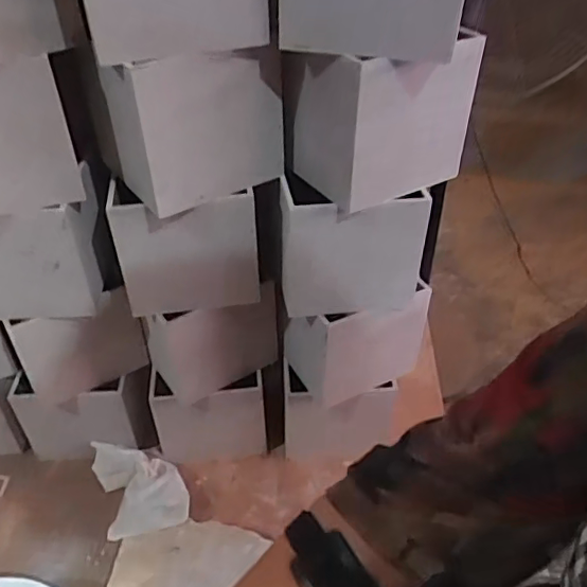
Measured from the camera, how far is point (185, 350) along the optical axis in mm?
550

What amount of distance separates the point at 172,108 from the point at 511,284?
1.625 metres

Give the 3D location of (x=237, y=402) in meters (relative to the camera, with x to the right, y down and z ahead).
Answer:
(-0.055, 0.108, 0.588)

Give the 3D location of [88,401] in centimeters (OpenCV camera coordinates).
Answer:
(-20.5, 10.8, 59.2)

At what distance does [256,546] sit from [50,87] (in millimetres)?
428

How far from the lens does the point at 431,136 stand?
435 millimetres

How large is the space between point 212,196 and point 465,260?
5.717 feet

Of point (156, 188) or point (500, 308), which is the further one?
point (500, 308)

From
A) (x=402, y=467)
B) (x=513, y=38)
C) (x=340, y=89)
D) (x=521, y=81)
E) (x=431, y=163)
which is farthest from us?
(x=521, y=81)

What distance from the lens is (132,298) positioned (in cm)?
49.7

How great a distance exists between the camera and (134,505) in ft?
1.919

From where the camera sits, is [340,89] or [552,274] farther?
[552,274]

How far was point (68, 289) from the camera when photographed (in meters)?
0.496

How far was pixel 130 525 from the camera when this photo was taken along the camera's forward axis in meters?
0.572

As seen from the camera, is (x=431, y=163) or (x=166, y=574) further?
(x=166, y=574)

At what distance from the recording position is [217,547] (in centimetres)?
55.5

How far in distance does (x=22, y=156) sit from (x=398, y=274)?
0.999 ft

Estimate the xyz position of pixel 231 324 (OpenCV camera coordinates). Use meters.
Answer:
(-0.058, 0.029, 0.552)

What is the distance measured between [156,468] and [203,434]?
6.1cm

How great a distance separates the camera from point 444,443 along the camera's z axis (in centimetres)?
34.0

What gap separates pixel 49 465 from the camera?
2.109 feet

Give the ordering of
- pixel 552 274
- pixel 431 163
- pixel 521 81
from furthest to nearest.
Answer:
pixel 552 274
pixel 521 81
pixel 431 163

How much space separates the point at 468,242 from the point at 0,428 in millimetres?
1726
